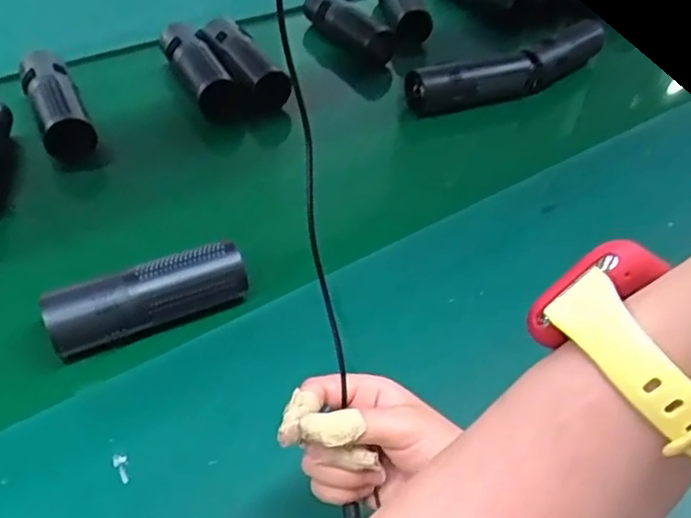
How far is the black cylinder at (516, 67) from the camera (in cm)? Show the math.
Endpoints: (407, 100), (603, 43)
Physical span: about 27.2 cm
Span in pixels = sqrt((603 - 407)^2 + (100 - 43)^2) = 204 px
Focal length: about 630 px
Depth = focal length * physical span / span in pixels = 630 * 27.2 / 204 = 84.0 cm
